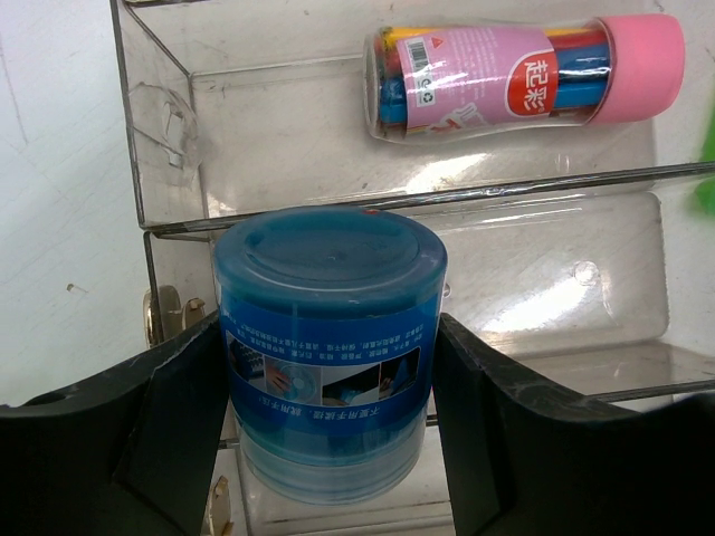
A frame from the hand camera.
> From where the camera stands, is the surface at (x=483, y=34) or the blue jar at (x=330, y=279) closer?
The blue jar at (x=330, y=279).
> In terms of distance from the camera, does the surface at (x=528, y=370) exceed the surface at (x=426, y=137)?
No.
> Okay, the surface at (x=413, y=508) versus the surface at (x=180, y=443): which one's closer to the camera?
The surface at (x=180, y=443).
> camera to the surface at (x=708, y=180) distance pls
210 mm.
